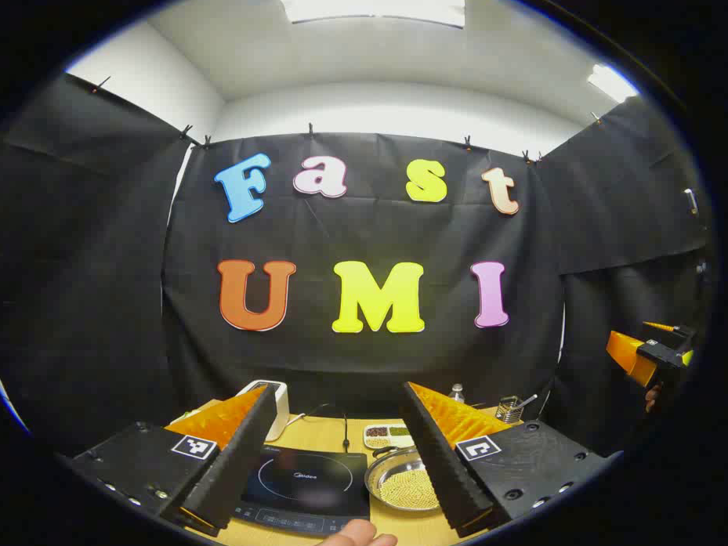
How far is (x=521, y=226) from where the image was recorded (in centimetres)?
95.7

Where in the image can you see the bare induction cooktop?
(309,482)

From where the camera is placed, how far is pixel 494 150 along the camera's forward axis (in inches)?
44.93

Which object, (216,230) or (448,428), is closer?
(448,428)

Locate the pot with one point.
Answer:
(405, 479)

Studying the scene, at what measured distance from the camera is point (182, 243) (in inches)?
32.75

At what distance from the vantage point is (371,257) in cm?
94.5

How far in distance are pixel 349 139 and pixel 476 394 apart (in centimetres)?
138.8

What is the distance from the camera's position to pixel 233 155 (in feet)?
3.170

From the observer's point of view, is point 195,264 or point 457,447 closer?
point 457,447

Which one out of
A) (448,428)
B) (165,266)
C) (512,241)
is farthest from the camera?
(512,241)

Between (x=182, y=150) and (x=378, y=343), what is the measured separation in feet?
4.528

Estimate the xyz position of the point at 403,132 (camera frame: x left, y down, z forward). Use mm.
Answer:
(-249, -947, 1265)

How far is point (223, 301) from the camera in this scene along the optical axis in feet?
2.670

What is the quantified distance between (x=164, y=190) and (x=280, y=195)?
1.800 feet

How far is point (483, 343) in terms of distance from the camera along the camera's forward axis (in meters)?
0.856

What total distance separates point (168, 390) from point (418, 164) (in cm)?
151.4

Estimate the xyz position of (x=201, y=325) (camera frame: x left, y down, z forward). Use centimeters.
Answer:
(60.4, 22.1, 77.2)

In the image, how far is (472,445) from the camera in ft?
0.211
